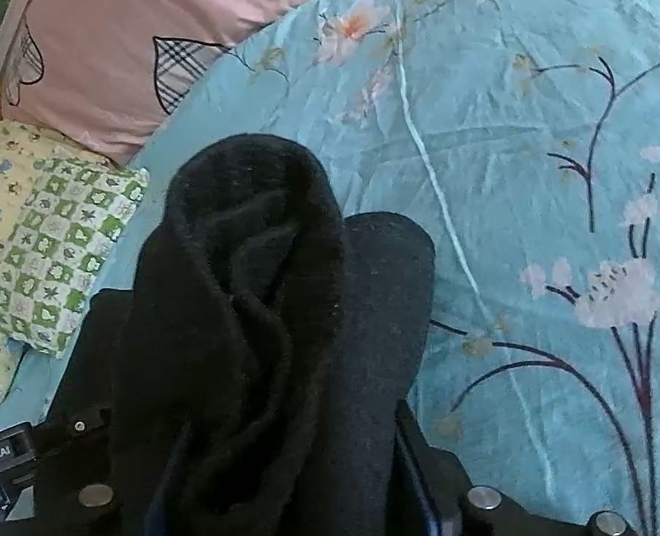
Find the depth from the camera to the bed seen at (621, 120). Estimated at 12.3cm.
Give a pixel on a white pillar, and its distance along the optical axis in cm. The camera can't see the white pillar from here.
